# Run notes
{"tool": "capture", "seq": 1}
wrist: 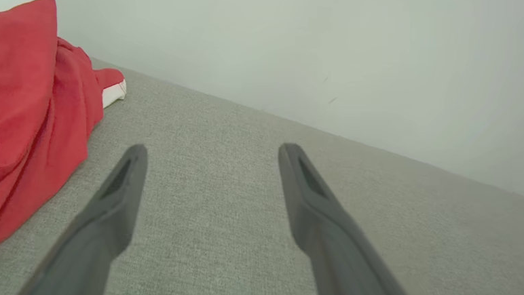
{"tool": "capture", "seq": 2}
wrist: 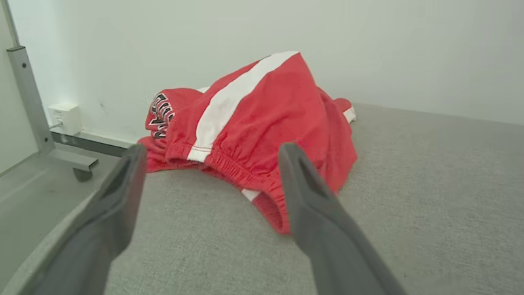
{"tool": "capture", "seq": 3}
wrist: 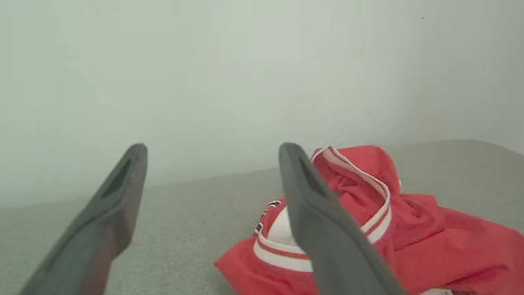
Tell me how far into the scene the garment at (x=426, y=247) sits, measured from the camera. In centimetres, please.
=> 30.2
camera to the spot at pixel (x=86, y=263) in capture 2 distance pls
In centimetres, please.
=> 6.4
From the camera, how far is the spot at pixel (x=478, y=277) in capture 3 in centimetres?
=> 28.7
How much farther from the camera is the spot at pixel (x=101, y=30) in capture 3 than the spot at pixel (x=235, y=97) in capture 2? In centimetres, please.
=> 9.6
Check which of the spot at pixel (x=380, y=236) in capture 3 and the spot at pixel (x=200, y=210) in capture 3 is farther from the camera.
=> spot at pixel (x=200, y=210) in capture 3
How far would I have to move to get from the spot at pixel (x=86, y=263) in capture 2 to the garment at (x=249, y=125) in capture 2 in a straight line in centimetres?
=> 28.0
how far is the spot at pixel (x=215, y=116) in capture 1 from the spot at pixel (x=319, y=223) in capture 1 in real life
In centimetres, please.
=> 34.0
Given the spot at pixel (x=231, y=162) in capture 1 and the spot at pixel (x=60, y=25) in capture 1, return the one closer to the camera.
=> spot at pixel (x=231, y=162) in capture 1
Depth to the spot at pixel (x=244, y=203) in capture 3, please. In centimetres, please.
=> 40.5
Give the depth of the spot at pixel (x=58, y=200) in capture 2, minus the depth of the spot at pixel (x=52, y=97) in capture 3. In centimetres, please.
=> 38.6
